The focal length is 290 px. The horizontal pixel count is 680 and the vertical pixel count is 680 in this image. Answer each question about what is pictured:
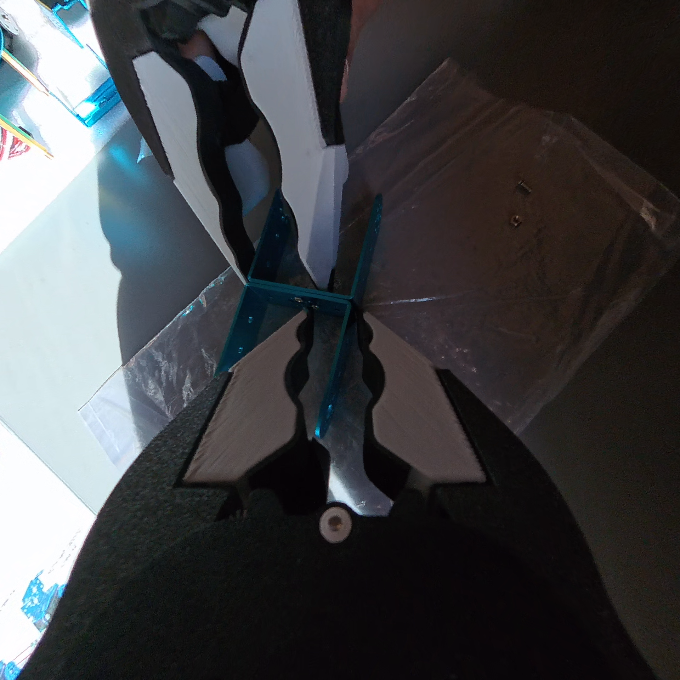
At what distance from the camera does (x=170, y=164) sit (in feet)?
0.418

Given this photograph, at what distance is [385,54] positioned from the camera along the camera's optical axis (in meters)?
0.196

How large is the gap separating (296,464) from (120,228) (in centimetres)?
22.0

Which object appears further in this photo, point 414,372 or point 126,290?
point 126,290

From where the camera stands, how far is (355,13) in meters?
0.114

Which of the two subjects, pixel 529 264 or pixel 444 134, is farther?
pixel 444 134

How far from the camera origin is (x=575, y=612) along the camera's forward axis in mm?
44

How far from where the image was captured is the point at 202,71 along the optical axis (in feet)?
0.378

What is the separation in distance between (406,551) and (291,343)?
0.243 ft

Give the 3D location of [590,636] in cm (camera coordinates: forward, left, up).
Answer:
(4.2, -3.7, -4.3)

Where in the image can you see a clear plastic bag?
[478,294]

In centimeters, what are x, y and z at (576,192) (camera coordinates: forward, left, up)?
(15.4, -12.8, 8.0)

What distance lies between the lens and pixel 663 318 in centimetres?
13.4

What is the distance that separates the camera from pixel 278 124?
10.3 centimetres

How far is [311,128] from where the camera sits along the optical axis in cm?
10.1

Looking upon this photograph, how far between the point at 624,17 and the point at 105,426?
0.395 metres

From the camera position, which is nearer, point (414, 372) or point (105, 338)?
point (414, 372)

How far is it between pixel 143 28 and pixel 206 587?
170 mm
